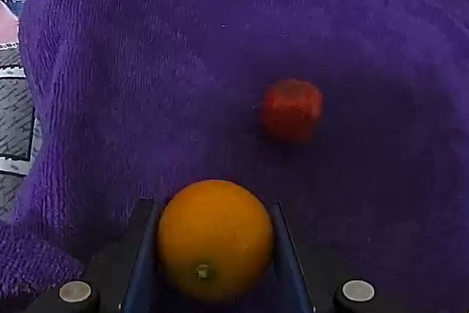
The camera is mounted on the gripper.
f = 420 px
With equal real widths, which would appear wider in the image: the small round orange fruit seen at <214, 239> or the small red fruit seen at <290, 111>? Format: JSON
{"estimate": "the small round orange fruit"}
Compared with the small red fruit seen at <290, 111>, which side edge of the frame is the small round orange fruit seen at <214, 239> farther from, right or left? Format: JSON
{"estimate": "right"}
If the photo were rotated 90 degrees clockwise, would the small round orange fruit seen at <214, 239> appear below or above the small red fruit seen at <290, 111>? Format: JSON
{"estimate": "above"}
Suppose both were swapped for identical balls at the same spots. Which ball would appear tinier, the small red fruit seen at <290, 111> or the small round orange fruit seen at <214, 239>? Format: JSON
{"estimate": "the small red fruit"}
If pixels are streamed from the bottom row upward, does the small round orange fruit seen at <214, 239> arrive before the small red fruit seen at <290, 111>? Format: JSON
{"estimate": "yes"}
